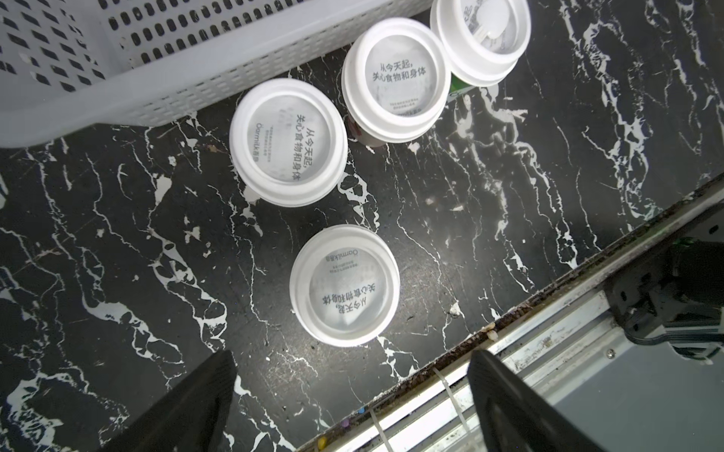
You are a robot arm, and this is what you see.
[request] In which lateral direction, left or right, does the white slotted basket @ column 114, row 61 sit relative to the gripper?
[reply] Left
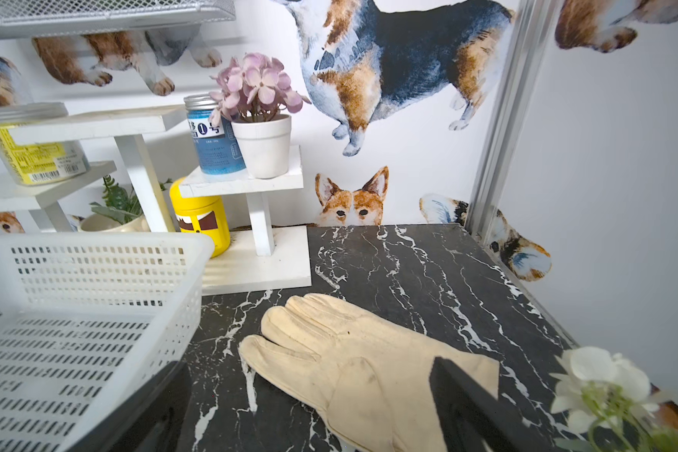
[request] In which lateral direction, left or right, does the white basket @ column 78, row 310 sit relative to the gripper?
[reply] Left
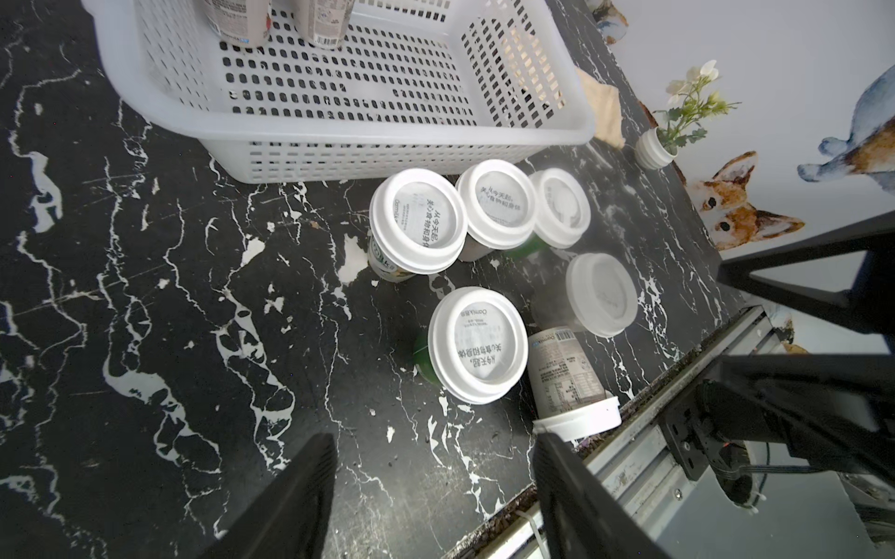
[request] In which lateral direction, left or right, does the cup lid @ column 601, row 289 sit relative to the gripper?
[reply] Right
